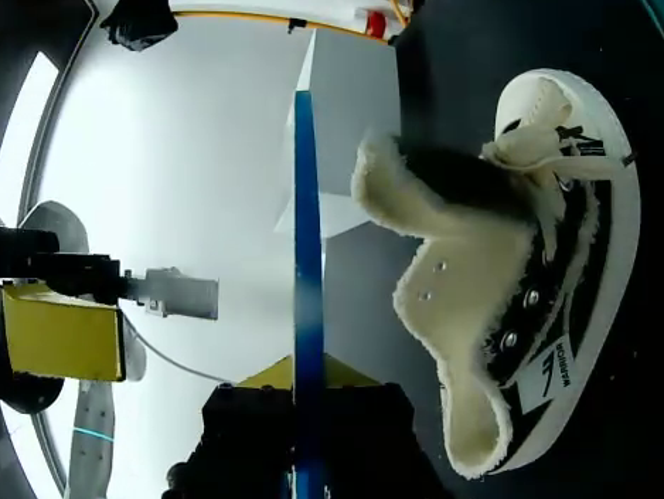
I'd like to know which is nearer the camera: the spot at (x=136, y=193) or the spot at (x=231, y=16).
spot at (x=231, y=16)
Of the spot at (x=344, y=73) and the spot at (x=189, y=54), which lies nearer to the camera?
spot at (x=344, y=73)
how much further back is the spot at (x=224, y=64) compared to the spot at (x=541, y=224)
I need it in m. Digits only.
1.35
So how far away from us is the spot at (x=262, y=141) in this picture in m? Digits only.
1.53
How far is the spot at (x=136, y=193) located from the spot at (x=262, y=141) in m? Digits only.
0.77
